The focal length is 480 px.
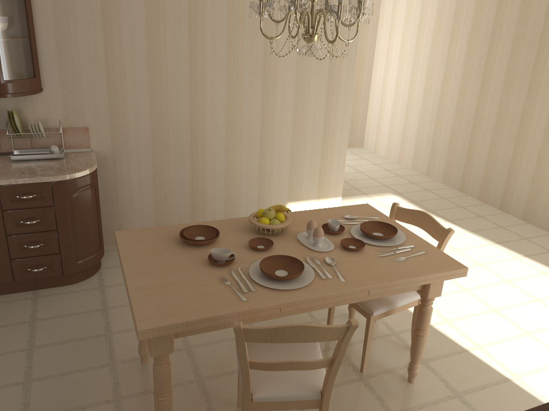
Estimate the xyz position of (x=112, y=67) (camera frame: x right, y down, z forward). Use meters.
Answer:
(-1.20, -1.03, 3.54)

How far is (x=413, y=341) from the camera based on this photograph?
8.36 ft

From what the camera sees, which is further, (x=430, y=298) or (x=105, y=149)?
(x=105, y=149)

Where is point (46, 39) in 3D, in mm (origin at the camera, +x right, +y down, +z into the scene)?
(-1586, -1157, 3314)

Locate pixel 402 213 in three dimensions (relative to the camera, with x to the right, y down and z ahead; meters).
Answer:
(0.78, 0.05, 2.91)

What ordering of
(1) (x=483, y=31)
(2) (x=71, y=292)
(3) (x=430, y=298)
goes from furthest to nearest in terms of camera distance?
(1) (x=483, y=31), (2) (x=71, y=292), (3) (x=430, y=298)

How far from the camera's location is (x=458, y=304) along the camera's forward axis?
11.3 feet

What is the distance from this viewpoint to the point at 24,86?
3.16 m

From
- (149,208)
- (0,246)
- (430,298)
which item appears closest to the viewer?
(430,298)

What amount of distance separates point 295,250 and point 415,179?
167 inches

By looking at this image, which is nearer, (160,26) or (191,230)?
(191,230)

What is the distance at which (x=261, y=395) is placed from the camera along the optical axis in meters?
1.94

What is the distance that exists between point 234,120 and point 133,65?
920mm

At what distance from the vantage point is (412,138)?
6565 millimetres

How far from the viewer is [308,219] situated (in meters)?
2.77

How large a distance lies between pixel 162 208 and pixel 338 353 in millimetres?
2620

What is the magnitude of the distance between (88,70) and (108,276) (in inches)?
60.1

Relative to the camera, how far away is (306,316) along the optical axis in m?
3.21

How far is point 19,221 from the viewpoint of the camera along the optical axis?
10.2 ft

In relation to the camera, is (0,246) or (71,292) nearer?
(0,246)

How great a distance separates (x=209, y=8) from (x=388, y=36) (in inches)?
155

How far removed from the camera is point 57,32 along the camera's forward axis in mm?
3324

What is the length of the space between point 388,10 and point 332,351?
551cm
